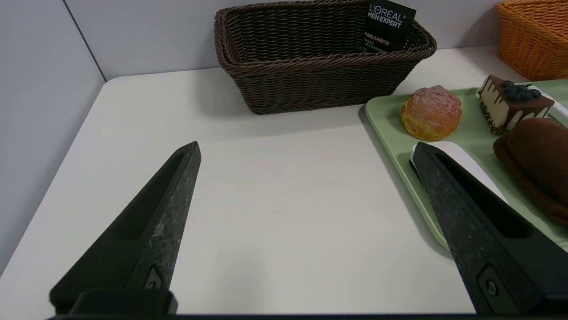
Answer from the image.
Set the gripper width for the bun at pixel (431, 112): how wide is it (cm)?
7.0 cm
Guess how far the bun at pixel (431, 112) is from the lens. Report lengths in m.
0.359 m
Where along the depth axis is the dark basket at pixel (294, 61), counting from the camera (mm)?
351 mm
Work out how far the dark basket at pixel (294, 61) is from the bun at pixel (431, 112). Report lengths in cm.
18.3 cm
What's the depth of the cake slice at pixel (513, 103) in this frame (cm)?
36.9 cm
